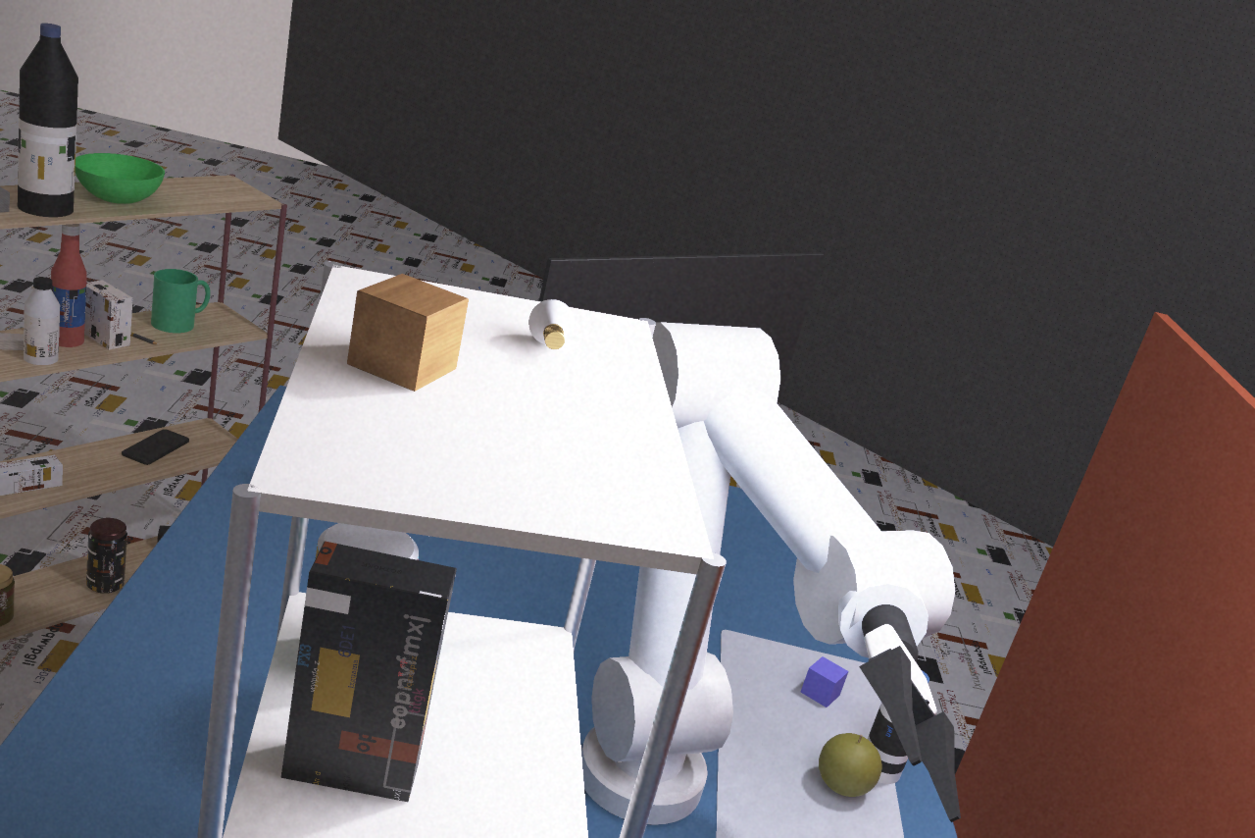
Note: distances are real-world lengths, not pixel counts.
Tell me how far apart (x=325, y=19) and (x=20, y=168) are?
3.756 m

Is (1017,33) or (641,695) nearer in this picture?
(641,695)

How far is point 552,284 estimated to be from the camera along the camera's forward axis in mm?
1559

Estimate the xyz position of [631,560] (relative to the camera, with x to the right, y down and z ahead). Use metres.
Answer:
(0.002, 0.073, 0.638)

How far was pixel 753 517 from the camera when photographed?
197.2 cm

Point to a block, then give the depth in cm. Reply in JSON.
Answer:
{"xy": [407, 331], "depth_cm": 72.9}

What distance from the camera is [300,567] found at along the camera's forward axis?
100.8 cm

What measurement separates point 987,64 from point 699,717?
9.561ft

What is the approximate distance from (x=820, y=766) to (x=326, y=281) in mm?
832

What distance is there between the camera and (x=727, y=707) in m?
1.288

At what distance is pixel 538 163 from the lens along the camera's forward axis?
16.004ft

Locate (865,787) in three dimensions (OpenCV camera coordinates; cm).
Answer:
(26.6, 41.2, 138.0)

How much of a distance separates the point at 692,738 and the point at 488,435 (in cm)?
66.7

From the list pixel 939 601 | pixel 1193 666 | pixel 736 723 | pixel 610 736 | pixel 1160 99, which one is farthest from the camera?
pixel 1160 99

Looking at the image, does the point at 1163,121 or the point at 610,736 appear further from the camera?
the point at 1163,121

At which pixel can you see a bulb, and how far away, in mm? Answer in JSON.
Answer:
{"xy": [551, 323], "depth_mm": 831}

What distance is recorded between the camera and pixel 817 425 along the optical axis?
4.253 meters

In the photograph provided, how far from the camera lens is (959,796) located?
88.77 inches

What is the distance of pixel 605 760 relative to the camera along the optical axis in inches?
51.96
